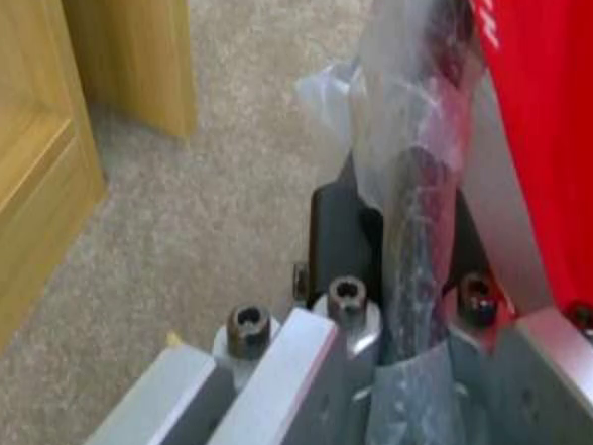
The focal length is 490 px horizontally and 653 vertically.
The camera sees pixel (49, 442) at a depth of 39.0 cm.
The straight-line distance between pixel (285, 106) and pixel (288, 211) is 11.6 cm.
For pixel (288, 211) versus pixel (386, 335), the deeper object is pixel (288, 211).
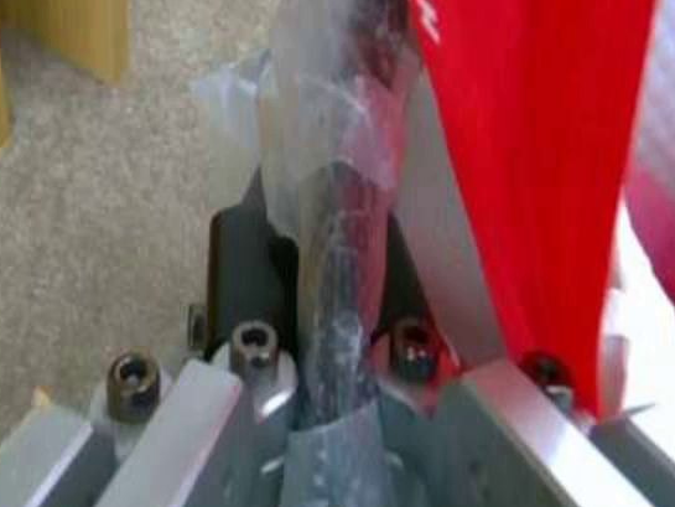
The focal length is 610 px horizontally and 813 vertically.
The camera sees pixel (14, 66) at a depth of 46.8 cm.
The straight-line distance between pixel (278, 238) and pixel (553, 487) is 6.1 cm.
For pixel (131, 22) versus pixel (278, 238), the deeper object is pixel (131, 22).
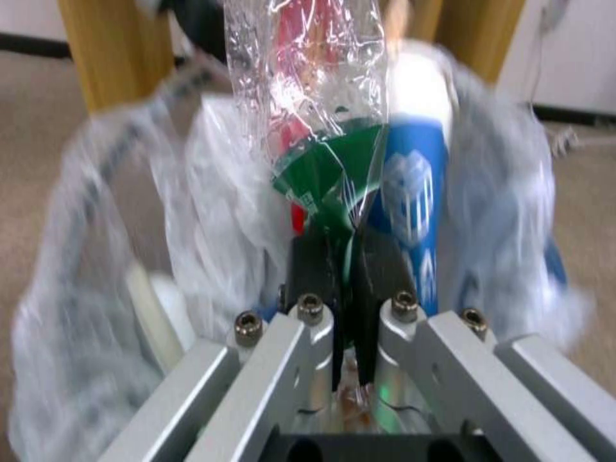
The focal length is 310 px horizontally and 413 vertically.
The camera sees pixel (313, 239) at a depth of 12.1 cm.
The straight-line distance between pixel (283, 163) and pixel (517, 69) is 170.1 cm.
For pixel (264, 128) versus pixel (479, 151), the deeper object is pixel (479, 151).
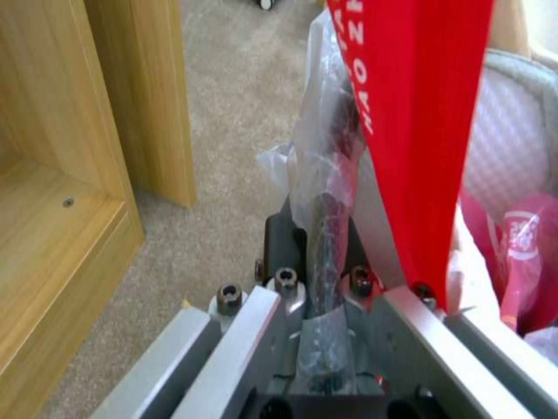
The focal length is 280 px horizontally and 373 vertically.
The camera sees pixel (149, 315) at a depth of 42.6 cm.
The straight-line distance between pixel (55, 341) and pixel (172, 228) is 21.0 cm.
For pixel (55, 341) versus pixel (343, 33), the deeper object is pixel (55, 341).
